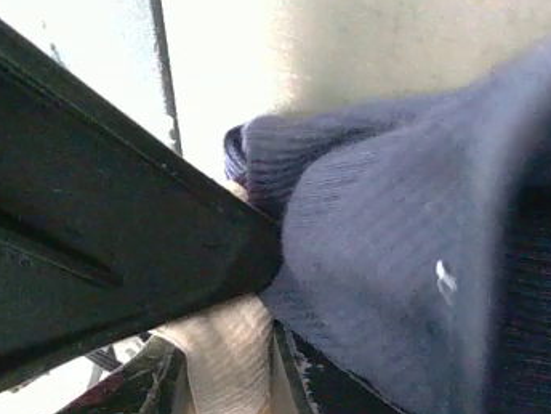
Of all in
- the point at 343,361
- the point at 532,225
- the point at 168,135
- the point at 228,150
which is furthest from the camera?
the point at 168,135

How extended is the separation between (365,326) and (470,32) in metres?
0.051

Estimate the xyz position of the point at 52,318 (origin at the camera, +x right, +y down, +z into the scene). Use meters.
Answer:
(-0.037, 0.018, 0.102)

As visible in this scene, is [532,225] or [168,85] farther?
[168,85]

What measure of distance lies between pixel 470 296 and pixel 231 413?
0.065 meters

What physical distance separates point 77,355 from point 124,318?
0.40 inches

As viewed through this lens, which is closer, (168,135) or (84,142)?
(84,142)

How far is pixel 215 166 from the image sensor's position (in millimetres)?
166

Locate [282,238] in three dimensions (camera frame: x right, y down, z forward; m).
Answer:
(0.001, 0.006, 0.125)

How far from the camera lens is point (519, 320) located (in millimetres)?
87

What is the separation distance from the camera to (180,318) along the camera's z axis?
4.62 inches

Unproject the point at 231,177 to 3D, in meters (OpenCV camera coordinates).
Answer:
(-0.010, -0.007, 0.144)

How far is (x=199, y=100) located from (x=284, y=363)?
7.5cm

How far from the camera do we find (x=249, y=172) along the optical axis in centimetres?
13.3

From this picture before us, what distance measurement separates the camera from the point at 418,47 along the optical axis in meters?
0.097

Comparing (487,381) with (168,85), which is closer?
(487,381)

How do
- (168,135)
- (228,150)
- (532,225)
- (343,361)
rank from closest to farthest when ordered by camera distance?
(532,225) → (343,361) → (228,150) → (168,135)

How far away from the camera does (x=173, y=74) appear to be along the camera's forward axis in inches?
6.38

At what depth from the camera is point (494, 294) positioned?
88 mm

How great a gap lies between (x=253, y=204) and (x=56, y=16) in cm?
11.0

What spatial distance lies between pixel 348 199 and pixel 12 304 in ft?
0.190

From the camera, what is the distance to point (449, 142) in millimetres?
90

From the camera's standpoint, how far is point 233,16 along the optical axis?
13.1 cm
